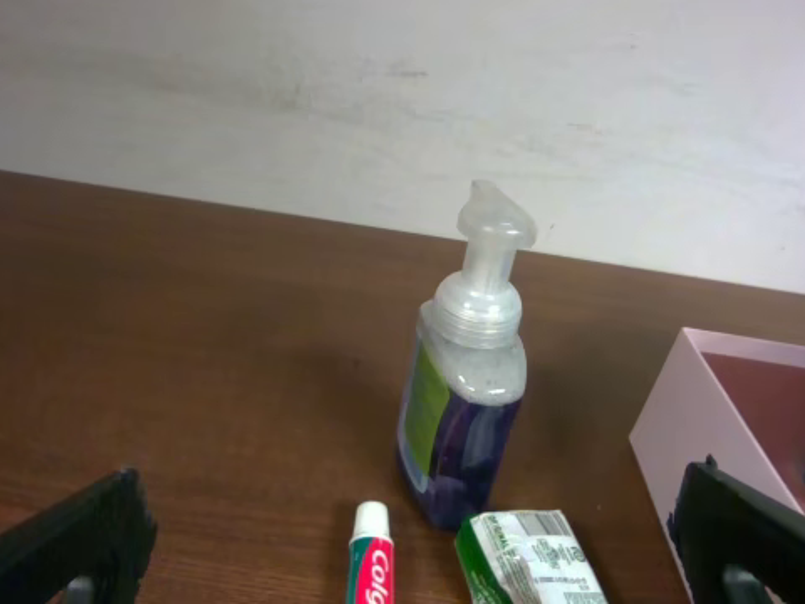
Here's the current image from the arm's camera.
Input: how far forward along the gripper's axis is the toothpaste tube at x=369, y=544 relative to the finger tips
No need to be exact. Say it as you would aloud.
Output: one hundred five millimetres
Input: Should the TCP slide left or right to align with the toothpaste tube at x=369, y=544?
Output: left
Input: Give me the in-plane correction for aiming the gripper at the green packet. No need to be exact. Say it as you would aloud.
Output: right: forty-eight millimetres and down: one hundred thirty-five millimetres
Input: How far into the scene is the green packet, counting from the camera? No need to be exact. Say it as you would aloud.
Output: two hundred thirty-eight millimetres
Input: How far should the fingers shift up or down, in the wrist frame, to be in line with the toothpaste tube at x=369, y=544? No need to be exact. Say it as you would aloud.
Output: down: one hundred thirty-seven millimetres
